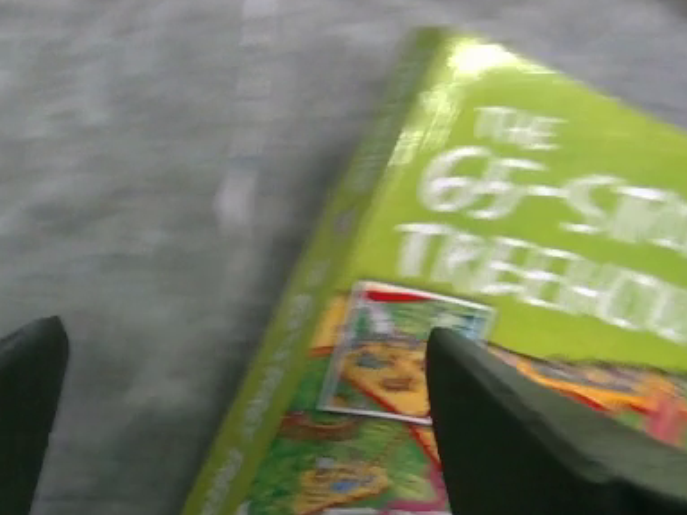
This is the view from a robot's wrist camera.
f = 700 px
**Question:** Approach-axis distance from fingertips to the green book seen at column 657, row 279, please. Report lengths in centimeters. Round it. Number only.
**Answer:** 3

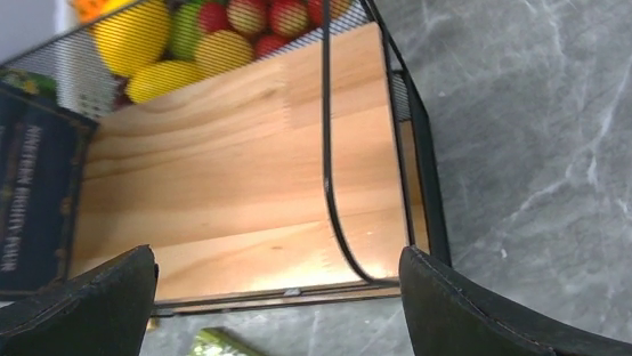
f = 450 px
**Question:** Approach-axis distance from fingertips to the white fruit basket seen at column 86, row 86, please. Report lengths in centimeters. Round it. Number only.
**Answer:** 34

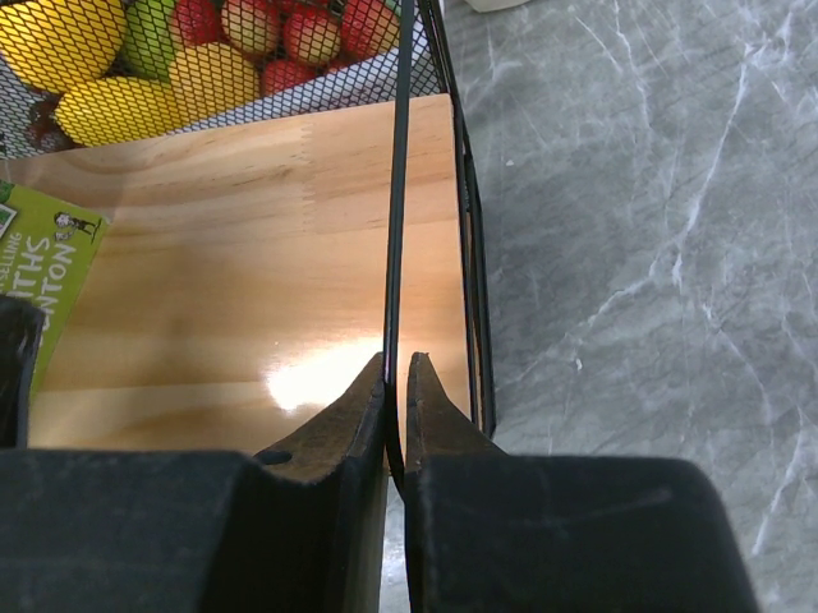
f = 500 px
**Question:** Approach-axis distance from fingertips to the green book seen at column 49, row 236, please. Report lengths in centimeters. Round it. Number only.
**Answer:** 7

